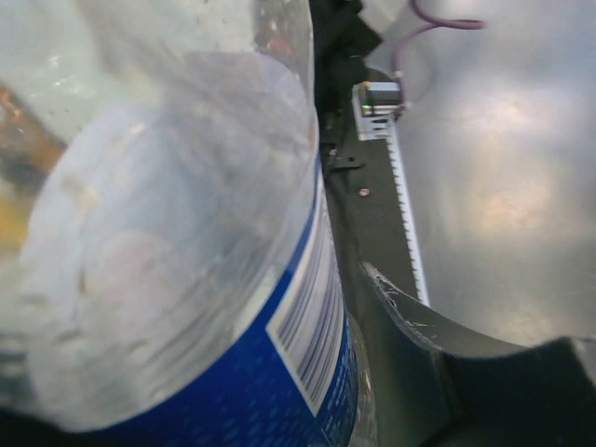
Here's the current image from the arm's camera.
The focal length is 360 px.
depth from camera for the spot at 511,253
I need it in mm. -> 417 mm
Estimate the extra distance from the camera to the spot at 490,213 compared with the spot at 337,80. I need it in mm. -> 78 mm
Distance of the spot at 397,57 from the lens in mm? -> 481 mm
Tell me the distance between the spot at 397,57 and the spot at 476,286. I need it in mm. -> 310 mm
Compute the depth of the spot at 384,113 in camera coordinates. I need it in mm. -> 455 mm
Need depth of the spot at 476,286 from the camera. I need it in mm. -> 400 mm
